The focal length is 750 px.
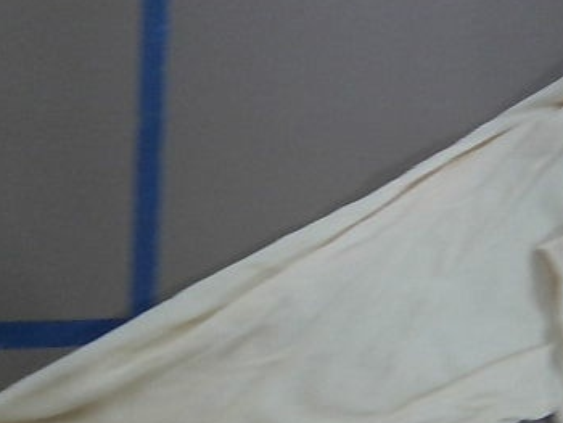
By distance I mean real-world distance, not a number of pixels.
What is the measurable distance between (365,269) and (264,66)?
0.089 meters

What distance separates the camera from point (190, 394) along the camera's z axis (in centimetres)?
27.4

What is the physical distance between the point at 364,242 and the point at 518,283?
7.1 centimetres

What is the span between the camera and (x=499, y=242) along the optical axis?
31.0 cm

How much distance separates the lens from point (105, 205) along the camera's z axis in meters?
0.282

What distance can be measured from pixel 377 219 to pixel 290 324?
5.6 cm

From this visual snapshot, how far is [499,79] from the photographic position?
12.86 inches

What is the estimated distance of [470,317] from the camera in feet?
0.990

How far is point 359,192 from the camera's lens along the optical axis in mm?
307

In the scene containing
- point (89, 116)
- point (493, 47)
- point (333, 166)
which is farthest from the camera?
point (493, 47)

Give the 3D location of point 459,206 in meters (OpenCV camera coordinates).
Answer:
(0.074, -0.002, 0.308)

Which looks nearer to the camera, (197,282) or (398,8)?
(197,282)

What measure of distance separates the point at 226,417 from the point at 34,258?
8.9 centimetres

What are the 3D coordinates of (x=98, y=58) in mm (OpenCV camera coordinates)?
(-66, -55, 287)

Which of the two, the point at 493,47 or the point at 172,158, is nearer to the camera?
the point at 172,158

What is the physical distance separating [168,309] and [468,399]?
12.6cm

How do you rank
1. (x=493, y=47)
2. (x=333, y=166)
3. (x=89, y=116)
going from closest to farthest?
(x=89, y=116) < (x=333, y=166) < (x=493, y=47)

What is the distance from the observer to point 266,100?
0.988 ft

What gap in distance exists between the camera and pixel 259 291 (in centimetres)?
28.4

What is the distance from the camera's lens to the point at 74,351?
0.270 metres

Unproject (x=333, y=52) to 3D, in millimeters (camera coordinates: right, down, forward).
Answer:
(22, -64, 310)

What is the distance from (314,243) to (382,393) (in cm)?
6.5

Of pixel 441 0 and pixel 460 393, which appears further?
pixel 441 0
